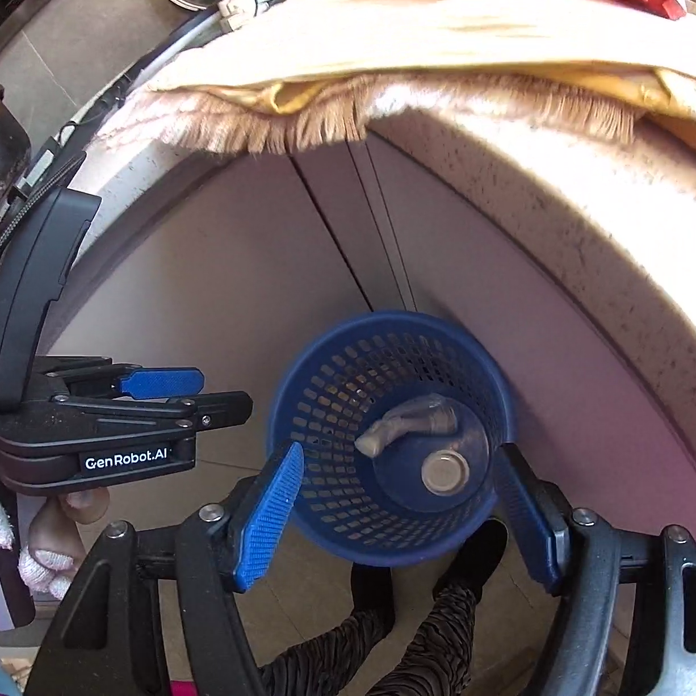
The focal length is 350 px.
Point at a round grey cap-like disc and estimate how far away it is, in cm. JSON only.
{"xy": [444, 472], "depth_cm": 48.8}
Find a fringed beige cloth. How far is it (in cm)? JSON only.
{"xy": [289, 110], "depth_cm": 13.8}
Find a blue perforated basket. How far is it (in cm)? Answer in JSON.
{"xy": [329, 412], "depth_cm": 44.5}
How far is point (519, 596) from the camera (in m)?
0.630
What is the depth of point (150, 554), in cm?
5.6
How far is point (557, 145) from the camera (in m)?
0.083
